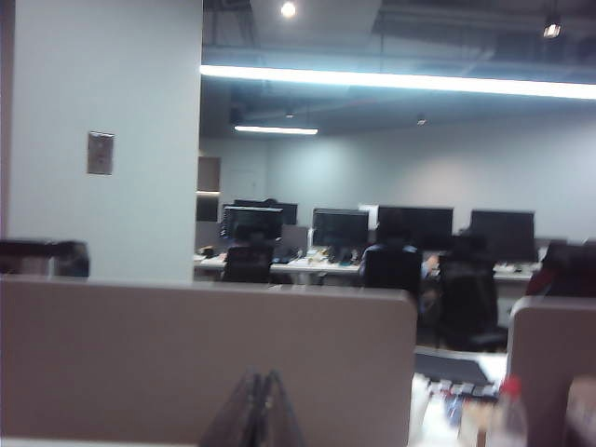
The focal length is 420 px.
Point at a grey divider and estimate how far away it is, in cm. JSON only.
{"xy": [137, 363], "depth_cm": 85.4}
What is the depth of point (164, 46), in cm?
243.7
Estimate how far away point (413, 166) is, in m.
5.063
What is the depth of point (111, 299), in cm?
84.0
